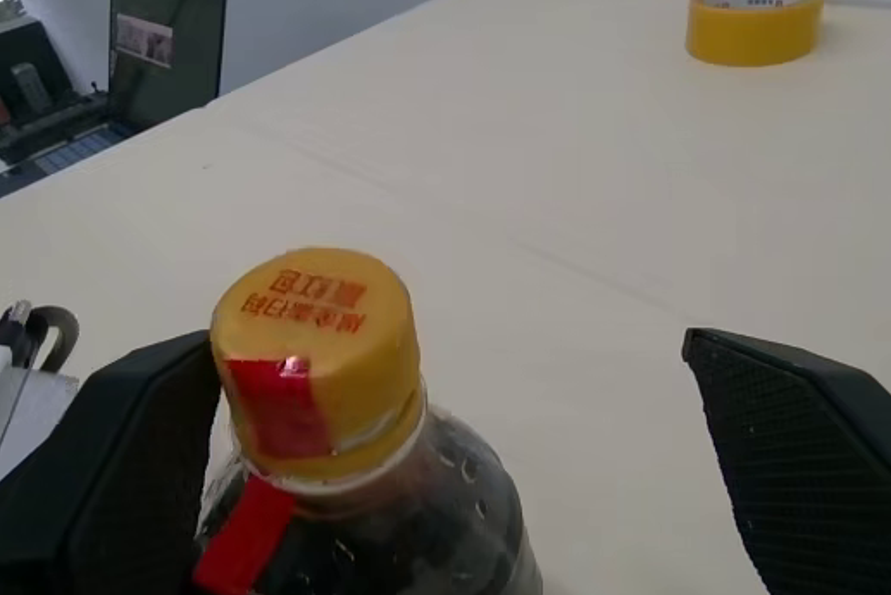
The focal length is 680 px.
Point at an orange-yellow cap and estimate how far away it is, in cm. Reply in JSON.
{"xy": [314, 330], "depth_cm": 9.1}
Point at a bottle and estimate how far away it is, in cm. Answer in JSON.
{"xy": [367, 557], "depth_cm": 10.8}
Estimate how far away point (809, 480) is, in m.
0.07
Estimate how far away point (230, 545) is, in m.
0.11
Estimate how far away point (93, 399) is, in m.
0.07
